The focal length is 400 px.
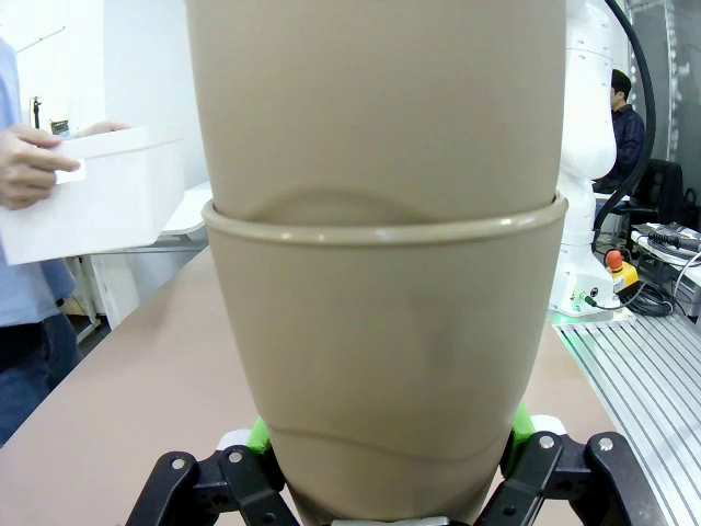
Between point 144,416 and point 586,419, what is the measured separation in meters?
0.431

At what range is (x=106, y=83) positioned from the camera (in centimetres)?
153.2

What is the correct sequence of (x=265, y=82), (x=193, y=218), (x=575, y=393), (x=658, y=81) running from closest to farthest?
(x=265, y=82), (x=575, y=393), (x=193, y=218), (x=658, y=81)

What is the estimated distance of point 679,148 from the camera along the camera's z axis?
2.537 m

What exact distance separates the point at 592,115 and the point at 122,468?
856 millimetres

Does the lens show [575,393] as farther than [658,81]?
No

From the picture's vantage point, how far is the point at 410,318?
64 mm

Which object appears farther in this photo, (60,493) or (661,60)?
(661,60)

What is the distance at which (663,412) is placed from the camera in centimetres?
45.2

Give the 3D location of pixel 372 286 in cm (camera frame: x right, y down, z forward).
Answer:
(0.3, 0.3, 6.2)

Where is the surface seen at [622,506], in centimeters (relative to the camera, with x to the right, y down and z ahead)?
(5.9, 5.1, 6.0)

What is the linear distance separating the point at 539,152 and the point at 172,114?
2656mm

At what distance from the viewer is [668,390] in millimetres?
492

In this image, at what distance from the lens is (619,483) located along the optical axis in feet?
0.216

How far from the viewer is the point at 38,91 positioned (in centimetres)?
166.1

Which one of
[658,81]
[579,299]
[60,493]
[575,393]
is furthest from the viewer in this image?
[658,81]

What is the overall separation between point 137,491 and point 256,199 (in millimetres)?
315

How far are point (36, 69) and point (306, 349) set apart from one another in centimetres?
270.8

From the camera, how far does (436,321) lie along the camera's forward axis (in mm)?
65

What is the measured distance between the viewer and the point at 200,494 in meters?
0.086

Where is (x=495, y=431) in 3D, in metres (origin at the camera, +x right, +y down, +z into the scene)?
(0.034, 0.038, 0.084)

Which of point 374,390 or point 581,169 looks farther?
point 581,169

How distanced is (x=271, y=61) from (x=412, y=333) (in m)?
0.049
